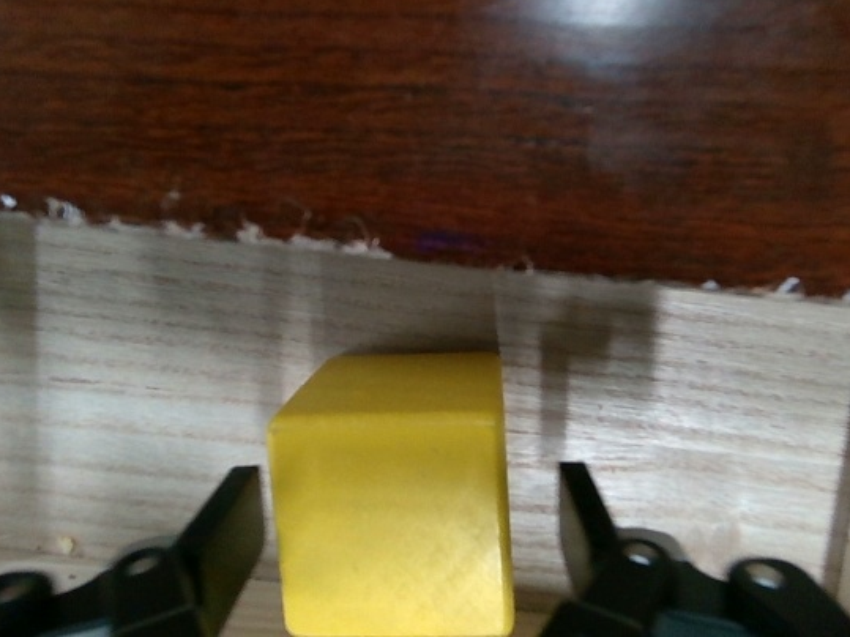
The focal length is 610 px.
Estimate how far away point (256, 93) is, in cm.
8.1
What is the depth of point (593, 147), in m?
0.078
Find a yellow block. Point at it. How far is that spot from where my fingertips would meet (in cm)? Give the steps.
Where the fingertips would meet: at (410, 483), depth: about 16.4 cm
Yellow block: at (388, 447), depth: about 12.6 cm
Forward = object depth - fingertip depth = 12.6 - 16.4 = -3.8 cm
Right of the fingertips: about -0.2 cm
Down from the fingertips: about -2.1 cm
Distance = sqrt(forward^2 + right^2 + down^2) = sqrt((-3.8)^2 + (-0.2)^2 + (-2.1)^2) = 4.3 cm
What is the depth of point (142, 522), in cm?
18.4
